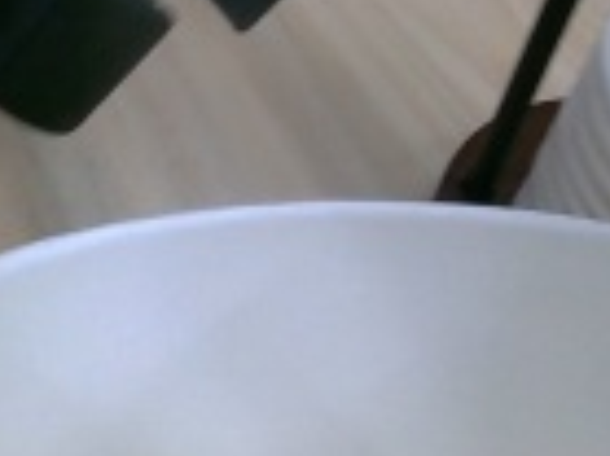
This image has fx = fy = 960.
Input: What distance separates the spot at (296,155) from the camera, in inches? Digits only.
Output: 10
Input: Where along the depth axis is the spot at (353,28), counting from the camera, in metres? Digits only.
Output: 0.28
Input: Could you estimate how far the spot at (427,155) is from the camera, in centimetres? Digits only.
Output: 25
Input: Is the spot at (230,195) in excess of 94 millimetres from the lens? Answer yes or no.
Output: yes
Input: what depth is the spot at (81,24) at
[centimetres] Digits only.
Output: 10
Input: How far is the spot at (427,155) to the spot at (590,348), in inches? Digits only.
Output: 6
